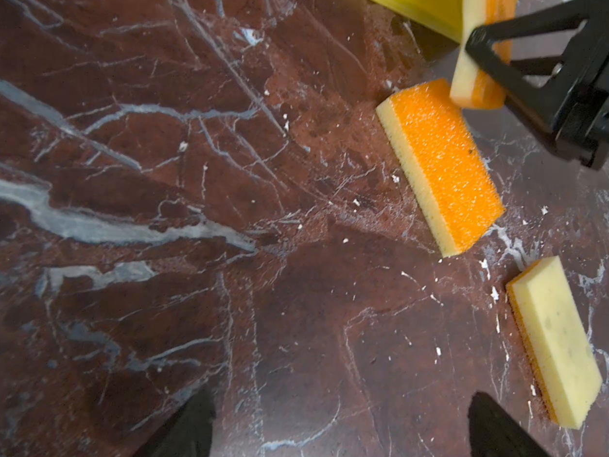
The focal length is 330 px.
Of the shelved orange sponge at pixel (421,118) or the pale yellow sponge at pixel (553,335), which would a left-moving sweep hit last?
Answer:
the shelved orange sponge
In a horizontally flipped copy of this image, which side of the pale yellow sponge at pixel (553,335) would the shelved orange sponge at pixel (421,118) be on, right or left?
Answer:
right
Cutting away the image from the bottom up, is the pale yellow sponge at pixel (553,335) gone before the shelved orange sponge at pixel (421,118)?
Answer:
yes
